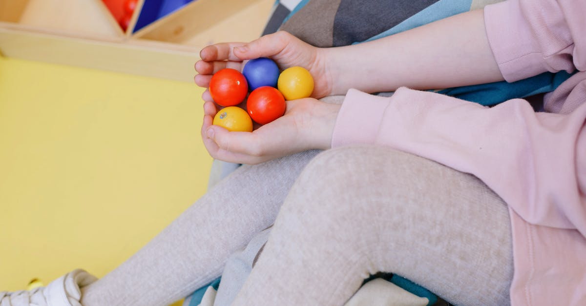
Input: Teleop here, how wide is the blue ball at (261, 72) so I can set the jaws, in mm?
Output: 37 mm
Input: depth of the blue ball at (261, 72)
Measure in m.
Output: 0.711 m
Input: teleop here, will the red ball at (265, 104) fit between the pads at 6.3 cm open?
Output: yes
